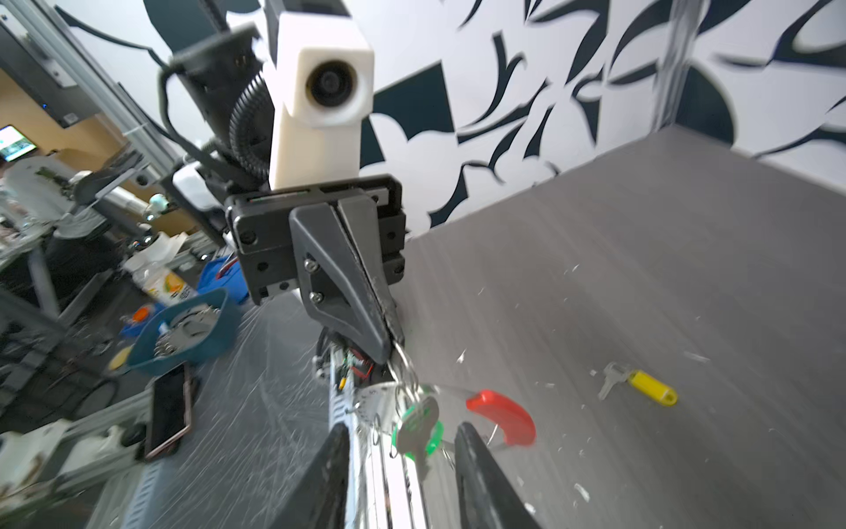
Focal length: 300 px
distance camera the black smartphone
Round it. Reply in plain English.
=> 22 inches from the camera.
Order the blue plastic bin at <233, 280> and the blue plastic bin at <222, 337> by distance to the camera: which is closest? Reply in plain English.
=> The blue plastic bin at <222, 337> is in front.
